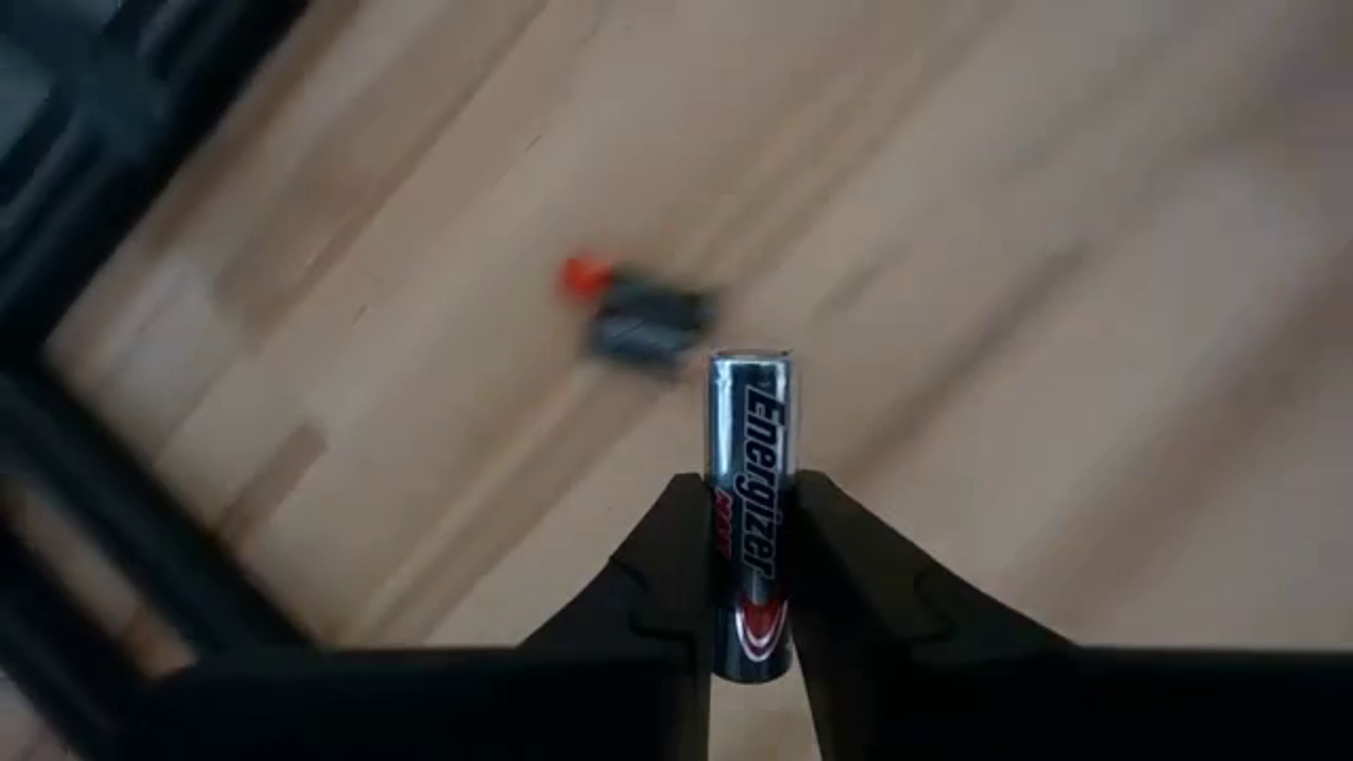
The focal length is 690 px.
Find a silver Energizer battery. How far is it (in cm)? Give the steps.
Pixel: (753, 413)
Edge pixels: (750, 351), (750, 681)
Span in pixels = 681 − 351 = 330 px
True span ≈ 4.6 cm
Distance = focal length × true span / span in pixels = 690 × 4.6 / 330 = 9.6 cm
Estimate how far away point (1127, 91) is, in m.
0.204
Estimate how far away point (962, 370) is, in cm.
20.8
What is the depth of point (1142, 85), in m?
0.203
